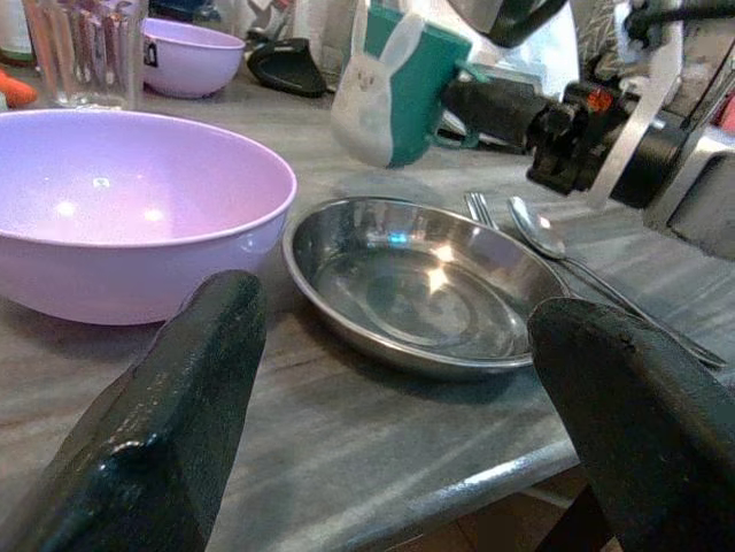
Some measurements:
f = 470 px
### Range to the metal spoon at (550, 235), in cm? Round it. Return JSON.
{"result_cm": 37}

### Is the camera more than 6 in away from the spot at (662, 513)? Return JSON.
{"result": false}

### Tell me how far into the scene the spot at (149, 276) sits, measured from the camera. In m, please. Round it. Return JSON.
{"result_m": 0.16}

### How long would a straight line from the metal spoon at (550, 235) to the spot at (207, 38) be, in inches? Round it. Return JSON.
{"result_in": 18}

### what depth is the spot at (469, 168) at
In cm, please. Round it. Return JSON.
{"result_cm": 53}

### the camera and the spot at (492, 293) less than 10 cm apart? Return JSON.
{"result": false}

